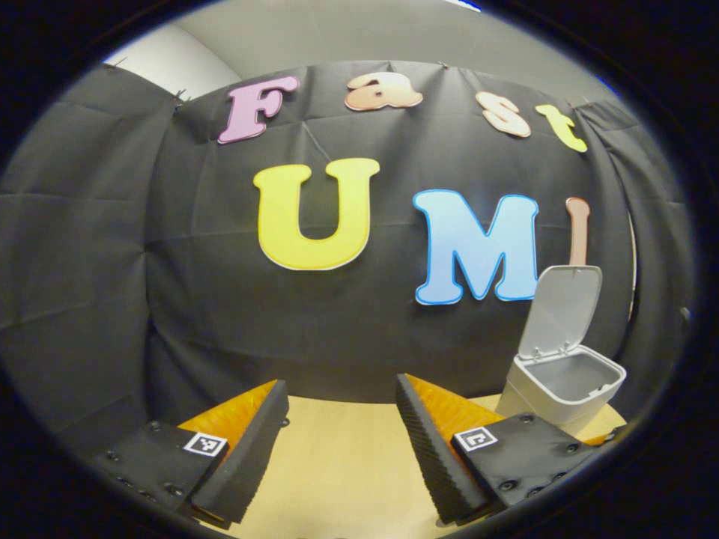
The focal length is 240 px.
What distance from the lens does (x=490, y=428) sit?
2.61 inches

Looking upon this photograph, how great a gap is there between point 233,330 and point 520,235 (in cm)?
90.9

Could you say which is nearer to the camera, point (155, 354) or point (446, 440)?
point (446, 440)

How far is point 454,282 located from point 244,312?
0.593 metres

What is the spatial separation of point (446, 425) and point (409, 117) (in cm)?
82.0

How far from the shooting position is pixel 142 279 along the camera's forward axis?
2.117 ft

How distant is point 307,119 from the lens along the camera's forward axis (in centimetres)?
62.8

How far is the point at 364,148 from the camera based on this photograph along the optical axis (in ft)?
2.014

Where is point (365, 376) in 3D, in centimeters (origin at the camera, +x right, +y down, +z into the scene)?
(2.2, 34.4, 61.5)

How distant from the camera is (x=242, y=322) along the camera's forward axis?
2.079 ft

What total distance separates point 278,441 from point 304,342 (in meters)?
0.326

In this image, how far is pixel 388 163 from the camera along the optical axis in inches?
23.98

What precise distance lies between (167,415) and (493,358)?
1253 millimetres

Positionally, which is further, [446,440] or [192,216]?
[192,216]

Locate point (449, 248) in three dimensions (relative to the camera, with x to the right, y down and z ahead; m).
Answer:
(0.231, -0.061, 0.586)

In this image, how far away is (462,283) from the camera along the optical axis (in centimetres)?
58.1

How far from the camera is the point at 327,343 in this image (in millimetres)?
619

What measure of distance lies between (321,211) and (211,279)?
0.414 meters

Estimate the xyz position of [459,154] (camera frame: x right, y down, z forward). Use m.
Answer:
(0.303, -0.384, 0.591)

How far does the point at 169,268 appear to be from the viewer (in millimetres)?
653
